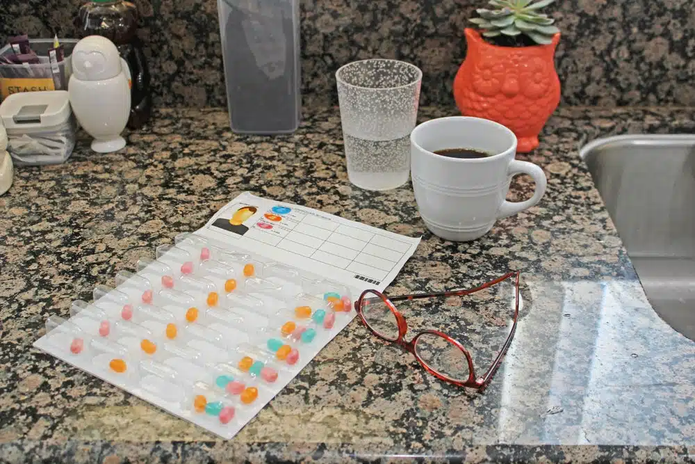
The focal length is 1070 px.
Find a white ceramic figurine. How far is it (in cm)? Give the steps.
Pixel: (100, 92)
Endpoints: (92, 35), (108, 151)
Span in the image = sqrt((108 - 92)^2 + (151 - 35)^2) = 117 px
Real span ≈ 11.3 cm
Depth = focal length * real span / span in the image = 1070 * 11.3 / 117 = 103.3 cm
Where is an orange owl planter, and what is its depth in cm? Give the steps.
Pixel: (509, 86)
Endpoints: (466, 57), (551, 113)
Span in the image = sqrt((551 - 466)^2 + (113 - 57)^2) = 102 px
Real span ≈ 9.9 cm
Depth = focal length * real span / span in the image = 1070 * 9.9 / 102 = 103.9 cm
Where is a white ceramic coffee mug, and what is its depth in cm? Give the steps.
Pixel: (467, 180)
Endpoints: (420, 124), (504, 216)
Span in the image = sqrt((504 - 420)^2 + (216 - 124)^2) = 125 px
Real span ≈ 10.8 cm
Depth = focal length * real span / span in the image = 1070 * 10.8 / 125 = 92.4 cm
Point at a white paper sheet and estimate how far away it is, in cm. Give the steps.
Pixel: (265, 243)
Endpoints: (115, 385), (379, 229)
Span in the image = sqrt((379 - 115)^2 + (385 - 229)^2) = 307 px
Real span ≈ 26.7 cm
Depth = focal length * real span / span in the image = 1070 * 26.7 / 307 = 93.1 cm
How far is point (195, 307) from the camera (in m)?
0.860
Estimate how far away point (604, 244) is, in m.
0.939
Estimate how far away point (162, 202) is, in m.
1.003
